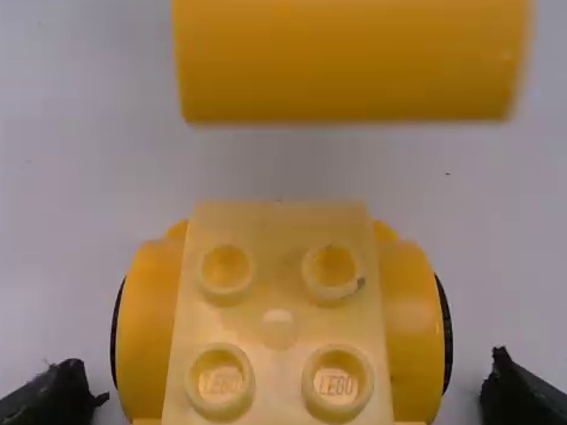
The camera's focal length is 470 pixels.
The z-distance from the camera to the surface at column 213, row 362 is 3 inches.
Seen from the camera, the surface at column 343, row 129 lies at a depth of 6 inches.
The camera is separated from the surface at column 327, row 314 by 3 inches.
